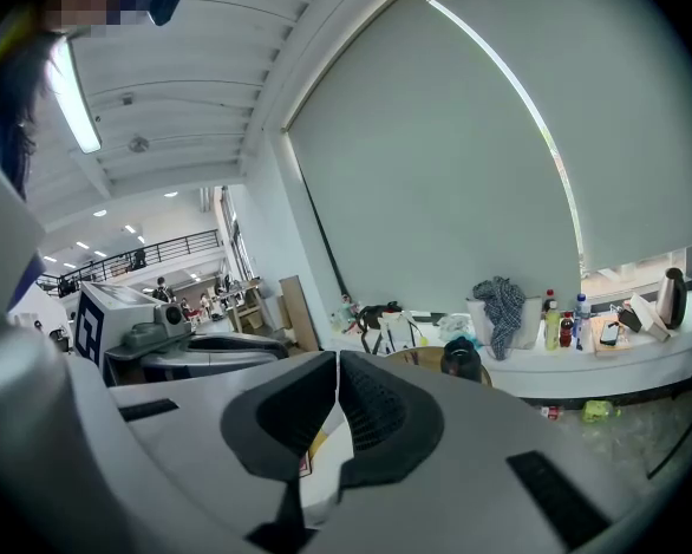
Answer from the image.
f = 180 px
Estimate the camera's range to the point at (343, 340). -> 1.58 m
Estimate how far from the lens the point at (313, 275) is. -> 1.62 m
Work out which of the teapot and the point at (384, 307) is closer to the camera. -> the teapot
